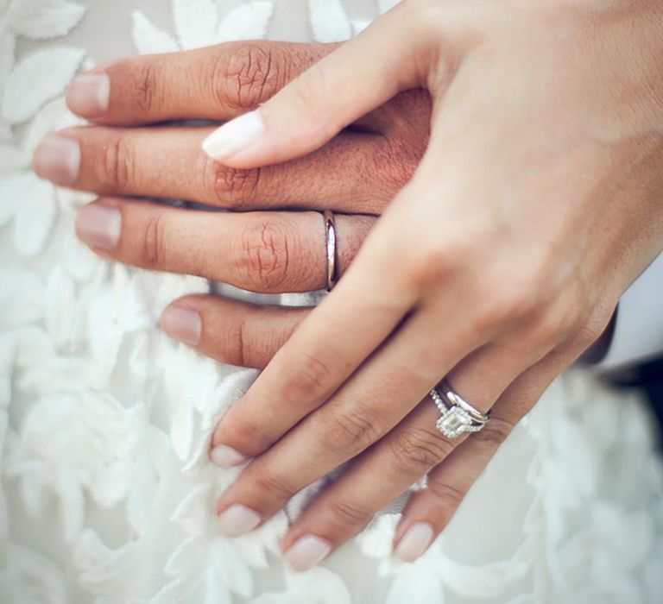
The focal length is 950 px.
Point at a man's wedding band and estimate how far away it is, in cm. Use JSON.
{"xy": [331, 249], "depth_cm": 24.7}
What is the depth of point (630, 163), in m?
0.240
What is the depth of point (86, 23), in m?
0.238
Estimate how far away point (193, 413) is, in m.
0.246
